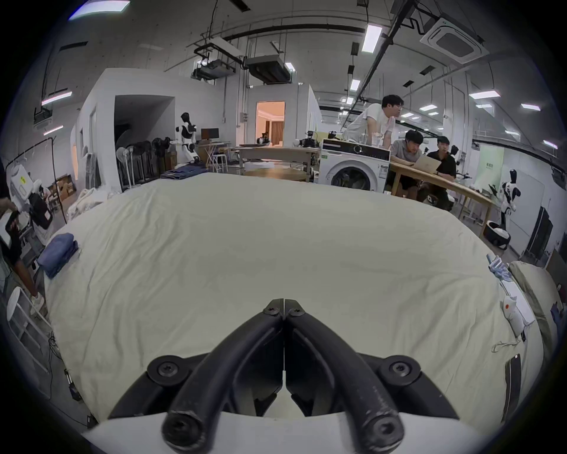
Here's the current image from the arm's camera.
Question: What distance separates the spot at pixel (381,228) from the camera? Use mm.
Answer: 463

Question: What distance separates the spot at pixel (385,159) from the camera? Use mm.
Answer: 1127

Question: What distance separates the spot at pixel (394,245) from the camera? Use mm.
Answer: 380

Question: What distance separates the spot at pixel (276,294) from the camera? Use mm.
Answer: 246

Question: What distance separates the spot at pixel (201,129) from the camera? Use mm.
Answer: 4196

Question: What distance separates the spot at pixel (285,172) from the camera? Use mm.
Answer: 1898

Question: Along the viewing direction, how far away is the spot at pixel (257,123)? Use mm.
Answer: 5571

